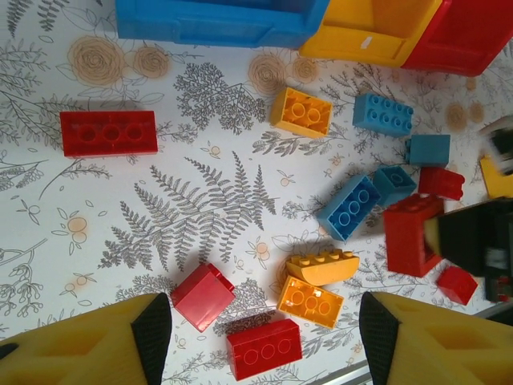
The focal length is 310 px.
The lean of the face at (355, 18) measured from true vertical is 88 degrees.
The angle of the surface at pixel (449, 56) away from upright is 39 degrees.
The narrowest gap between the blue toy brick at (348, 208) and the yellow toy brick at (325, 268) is 0.8cm.
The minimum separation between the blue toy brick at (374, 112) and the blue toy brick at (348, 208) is 5.3cm.
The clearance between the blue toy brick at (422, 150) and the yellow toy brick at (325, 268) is 13.0cm.
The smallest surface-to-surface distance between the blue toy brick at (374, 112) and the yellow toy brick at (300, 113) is 4.6cm.
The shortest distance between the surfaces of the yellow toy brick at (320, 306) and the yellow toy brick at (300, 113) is 12.7cm.
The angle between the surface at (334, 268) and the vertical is 89 degrees.
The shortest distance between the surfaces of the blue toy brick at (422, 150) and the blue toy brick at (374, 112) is 1.3cm.
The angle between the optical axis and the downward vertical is 21 degrees.
